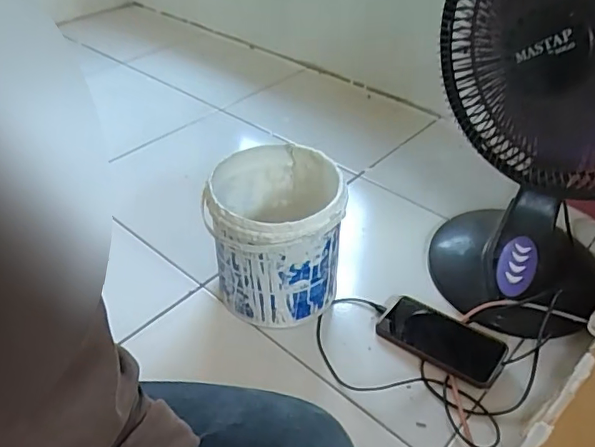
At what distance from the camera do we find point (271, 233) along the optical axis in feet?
2.041

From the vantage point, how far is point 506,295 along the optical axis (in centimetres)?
75.5

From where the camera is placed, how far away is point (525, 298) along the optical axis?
2.422ft

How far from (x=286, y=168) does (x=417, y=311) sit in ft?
0.922

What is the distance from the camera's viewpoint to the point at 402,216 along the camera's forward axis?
945 millimetres

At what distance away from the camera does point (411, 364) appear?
702mm

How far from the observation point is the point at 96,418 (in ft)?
0.770

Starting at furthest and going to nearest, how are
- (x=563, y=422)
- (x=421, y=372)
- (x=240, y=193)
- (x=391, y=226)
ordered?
(x=391, y=226)
(x=240, y=193)
(x=421, y=372)
(x=563, y=422)

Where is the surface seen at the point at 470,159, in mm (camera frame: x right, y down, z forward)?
(337, -124, 1042)

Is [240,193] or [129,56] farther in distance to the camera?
[129,56]

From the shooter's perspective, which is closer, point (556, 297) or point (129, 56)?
point (556, 297)

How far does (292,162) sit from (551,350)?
17.45 inches

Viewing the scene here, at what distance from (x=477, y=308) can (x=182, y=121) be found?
35.83 inches

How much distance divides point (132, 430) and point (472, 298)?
1.990 ft

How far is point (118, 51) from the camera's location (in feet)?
5.047

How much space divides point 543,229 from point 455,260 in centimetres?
13.5

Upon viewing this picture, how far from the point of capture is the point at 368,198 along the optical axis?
1.013m

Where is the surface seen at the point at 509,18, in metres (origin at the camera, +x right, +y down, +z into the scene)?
(0.255, -0.247, 0.647)

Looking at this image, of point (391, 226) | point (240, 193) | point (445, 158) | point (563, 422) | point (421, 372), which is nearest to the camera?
point (563, 422)

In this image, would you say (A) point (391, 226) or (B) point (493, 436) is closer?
(B) point (493, 436)

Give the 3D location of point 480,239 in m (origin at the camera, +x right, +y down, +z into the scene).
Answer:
(0.294, 0.026, 0.857)

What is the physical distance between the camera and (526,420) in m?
0.632

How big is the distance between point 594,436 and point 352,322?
0.313m
